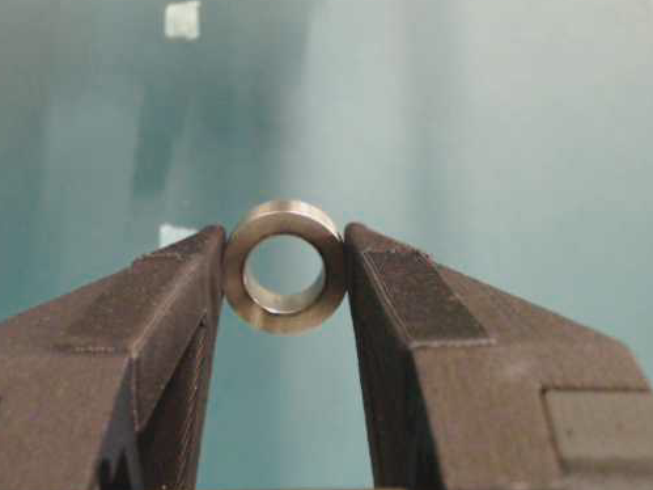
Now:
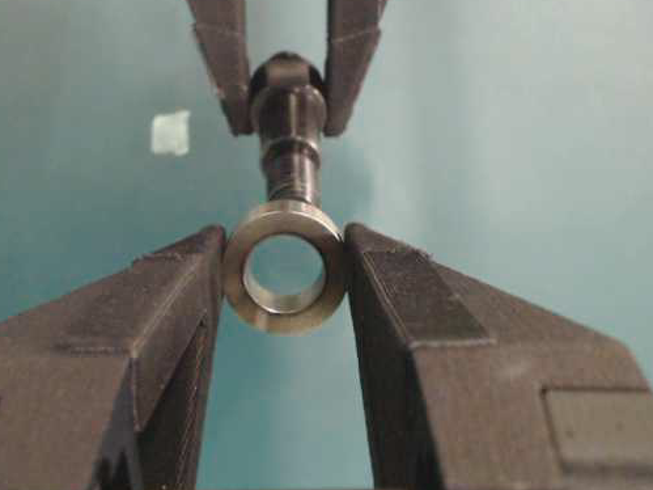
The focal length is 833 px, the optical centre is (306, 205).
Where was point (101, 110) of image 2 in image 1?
[126, 3]
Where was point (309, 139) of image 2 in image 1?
moved
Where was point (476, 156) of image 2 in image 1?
[459, 47]
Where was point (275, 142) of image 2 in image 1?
moved
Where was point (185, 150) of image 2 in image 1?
[200, 37]
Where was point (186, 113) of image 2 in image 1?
[201, 6]
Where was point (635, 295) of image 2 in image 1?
[597, 164]
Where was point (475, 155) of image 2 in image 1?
[458, 46]
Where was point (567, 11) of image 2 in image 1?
out of view
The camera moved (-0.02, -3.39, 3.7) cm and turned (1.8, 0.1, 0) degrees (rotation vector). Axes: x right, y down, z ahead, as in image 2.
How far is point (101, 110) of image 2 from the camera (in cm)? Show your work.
In image 1: (126, 3)
Lens distortion: small
Without the rotation = (126, 3) rotated by (-1.8, -0.1, 0) degrees = (126, 30)
Shift in y = 30 - 110 = -80 px
Pixels from centre = 30 - 205 = -175 px
Depth = (focal length * move down - pixels from centre * move ahead) / shift = (833 * (-3.39) - (-175) * 3.7) / (-80) = (-2823.87 - (-647.5)) / (-80) = -2176.37 / (-80) = 27.2 cm
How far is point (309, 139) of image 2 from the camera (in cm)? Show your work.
In image 1: it moved, so can't triangulate
Depth: about 14.8 cm
